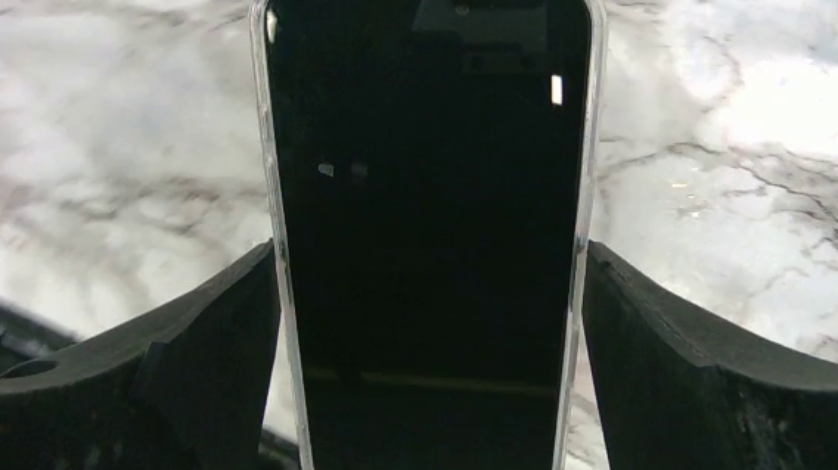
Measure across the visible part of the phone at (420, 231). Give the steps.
Physical span ~ 7.4 cm
Endpoints: (273, 231), (586, 231)
Apparent span = 586 - 273 = 313 px
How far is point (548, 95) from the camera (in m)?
0.124
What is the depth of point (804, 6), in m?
0.208
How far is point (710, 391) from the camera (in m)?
0.070
